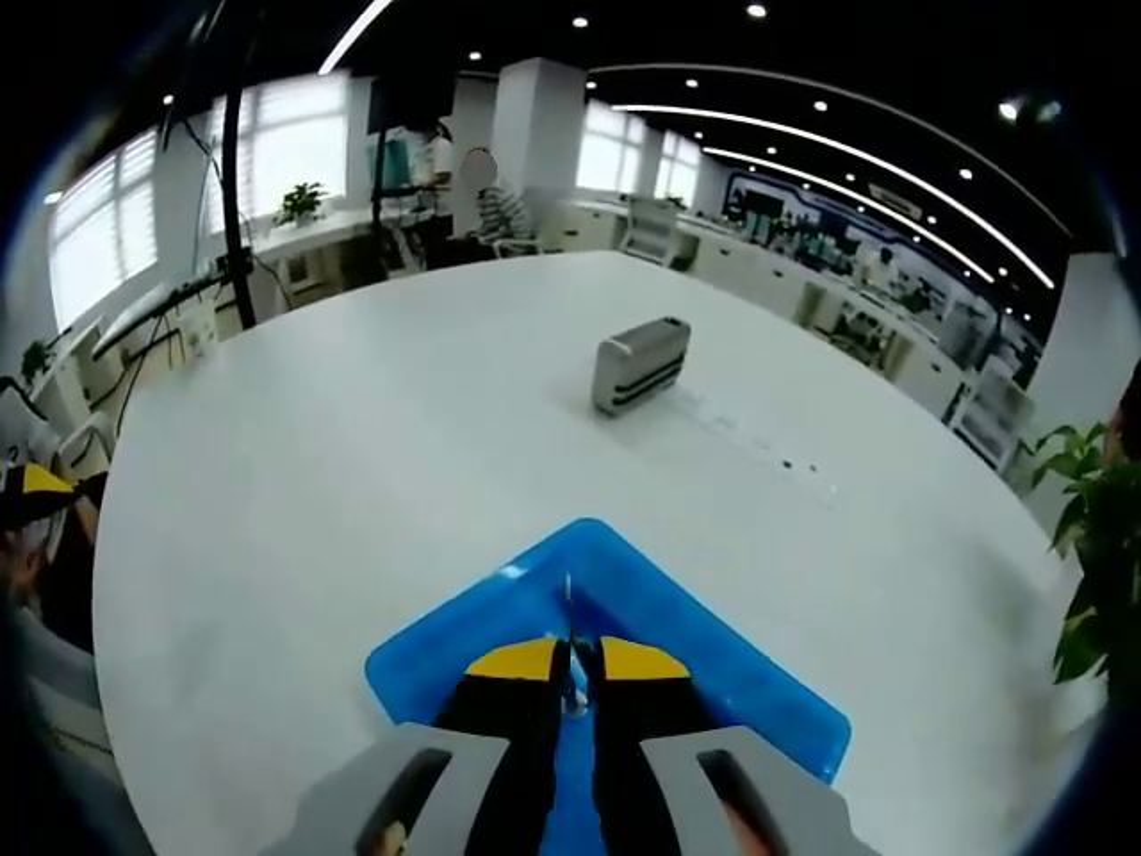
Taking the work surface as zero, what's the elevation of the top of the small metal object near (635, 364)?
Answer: 0.068 m.
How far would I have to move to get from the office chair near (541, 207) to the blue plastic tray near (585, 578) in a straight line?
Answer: 2.356 m.
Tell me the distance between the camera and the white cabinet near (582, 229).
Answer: 2.819 m.
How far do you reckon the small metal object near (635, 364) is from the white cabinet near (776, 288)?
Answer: 2.286 m.
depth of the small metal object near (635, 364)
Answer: 0.298 m.
